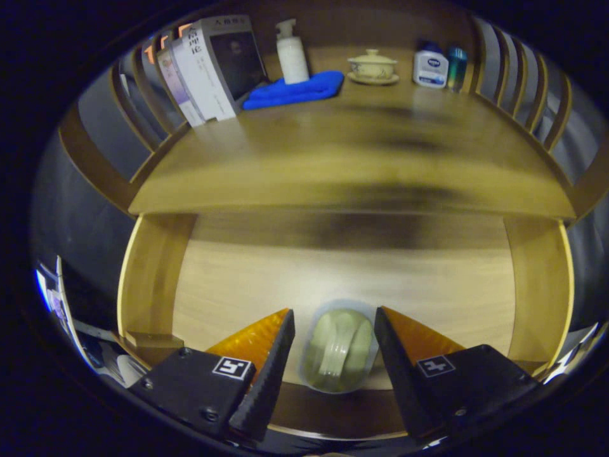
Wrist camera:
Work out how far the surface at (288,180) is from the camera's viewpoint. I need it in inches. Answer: I'd say 5.8 inches.
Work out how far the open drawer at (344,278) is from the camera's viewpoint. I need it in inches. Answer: I'd say 8.0 inches.
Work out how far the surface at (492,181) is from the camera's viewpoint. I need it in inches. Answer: I'd say 4.3 inches.
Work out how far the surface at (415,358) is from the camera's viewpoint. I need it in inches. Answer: I'd say 2.5 inches.
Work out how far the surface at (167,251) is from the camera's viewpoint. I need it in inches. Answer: I'd say 9.8 inches.
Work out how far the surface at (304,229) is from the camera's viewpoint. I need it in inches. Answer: I'd say 9.6 inches.
